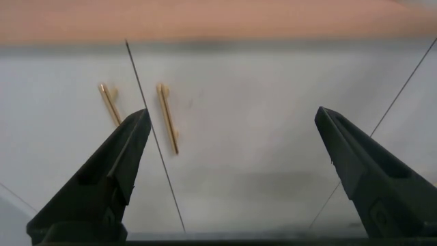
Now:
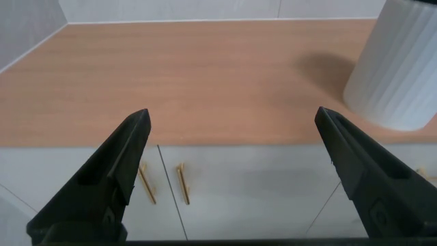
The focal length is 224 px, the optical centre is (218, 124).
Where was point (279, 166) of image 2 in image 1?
[307, 87]
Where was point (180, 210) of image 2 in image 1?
[169, 173]
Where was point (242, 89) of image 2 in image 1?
out of view
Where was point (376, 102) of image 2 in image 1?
out of view
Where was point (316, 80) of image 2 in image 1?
out of view
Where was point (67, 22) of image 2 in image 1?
out of view
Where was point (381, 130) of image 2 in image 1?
out of view
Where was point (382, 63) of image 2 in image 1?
out of view
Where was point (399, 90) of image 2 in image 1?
out of view
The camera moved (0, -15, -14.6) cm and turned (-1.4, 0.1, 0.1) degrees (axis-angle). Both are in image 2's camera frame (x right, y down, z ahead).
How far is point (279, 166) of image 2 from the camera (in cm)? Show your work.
Same point in image 1: (307, 87)
Lens distortion: small
Corrected for the turn = (307, 87) rotated by (1.4, -0.1, -0.1) degrees = (307, 81)
Disparity in y = 81 - 166 = -85 px
Pixels from centre = 81 - 124 = -43 px
Depth = (focal length * move down - pixels from centre * move ahead) / disparity = (224 * (-15) - (-43) * (-14.6)) / (-85) = (-3360 - 627.8) / (-85) = -3987.8 / (-85) = 46.9 cm
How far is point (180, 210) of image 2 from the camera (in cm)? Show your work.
Same point in image 1: (169, 173)
Lens distortion: small
Corrected for the turn = (169, 173) rotated by (1.4, -0.1, -0.1) degrees = (169, 167)
Disparity in y = 167 - 210 = -43 px
Pixels from centre = 167 - 124 = 43 px
Depth = (focal length * move down - pixels from centre * move ahead) / disparity = (224 * (-15) - 43 * (-14.6)) / (-43) = (-3360 - (-627.8)) / (-43) = -2732.2 / (-43) = 63.5 cm
